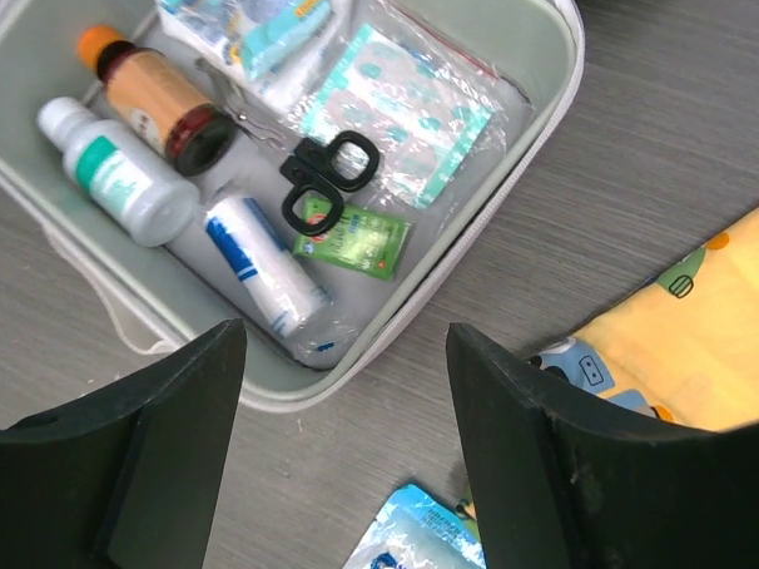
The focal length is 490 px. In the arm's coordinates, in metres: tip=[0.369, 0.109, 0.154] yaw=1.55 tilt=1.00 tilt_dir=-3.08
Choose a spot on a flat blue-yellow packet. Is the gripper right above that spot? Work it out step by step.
Flat blue-yellow packet: at (398, 534)
Spot straight below the gripper: (364, 333)
Error right in the picture ≈ 0.010 m
Error up in the picture ≈ -0.112 m
Picture right, in the arm's axes = (cos(yaw), sin(yaw)) = (cos(1.55), sin(1.55)) = (0.021, 1.000)
Picture up, in the arm's axes = (-sin(yaw), cos(yaw)) = (-1.000, 0.021)
Move = error right * picture right + error up * picture up = 0.010 * (0.021, 1.000) + (-0.112) * (-1.000, 0.021) = (0.112, 0.008) m
Target = tip + move = (0.369, 0.109) + (0.112, 0.008) = (0.481, 0.117) m
Length of the move = sqrt(0.112^2 + 0.008^2) = 0.112 m
Lined up (within 0.02 m)? 0.112 >= 0.02, so no
